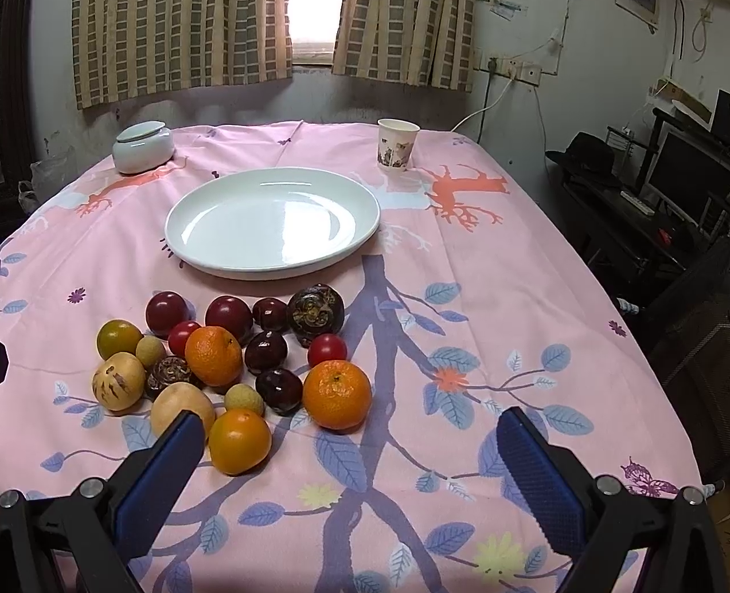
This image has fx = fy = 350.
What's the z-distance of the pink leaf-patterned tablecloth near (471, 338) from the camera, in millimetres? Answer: 300
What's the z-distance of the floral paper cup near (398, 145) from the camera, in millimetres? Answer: 554
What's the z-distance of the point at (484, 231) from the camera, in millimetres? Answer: 441
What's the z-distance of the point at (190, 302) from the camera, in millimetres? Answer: 310
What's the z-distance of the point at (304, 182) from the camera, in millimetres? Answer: 485
